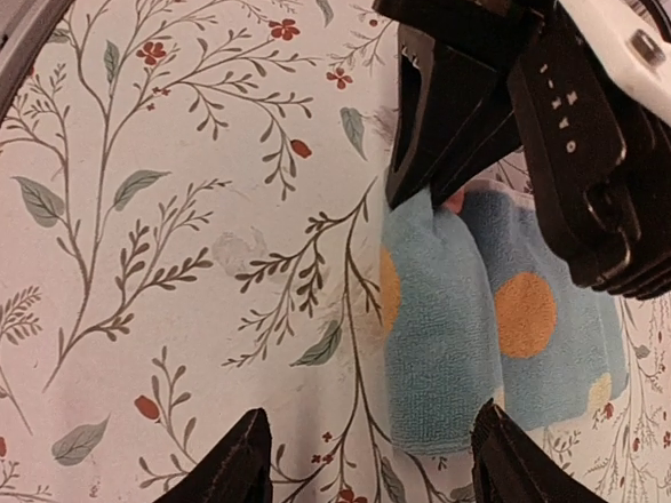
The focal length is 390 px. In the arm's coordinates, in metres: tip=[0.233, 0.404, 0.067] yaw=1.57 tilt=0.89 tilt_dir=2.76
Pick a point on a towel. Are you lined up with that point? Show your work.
Towel: at (488, 320)
Where the gripper would land if it went straight down: (310, 407)
Offset right in the image ≈ 0.060 m
Offset up in the image ≈ 0.032 m
Image right, in the arm's axes = (cos(yaw), sin(yaw)) = (cos(1.57), sin(1.57)) = (0.001, 1.000)
Image up, in the arm's axes = (-sin(yaw), cos(yaw)) = (-1.000, 0.001)
Move = offset right × image right + offset up × image up = 0.060 × (0.001, 1.000) + 0.032 × (-1.000, 0.001) = (-0.032, 0.060) m
New position = tip + move = (0.233, 0.404) + (-0.032, 0.060) = (0.201, 0.464) m
Distance to move = √((-0.032)² + 0.060²) = 0.068 m
Lined up (within 0.02 m)? 0.068 ≥ 0.02, so no
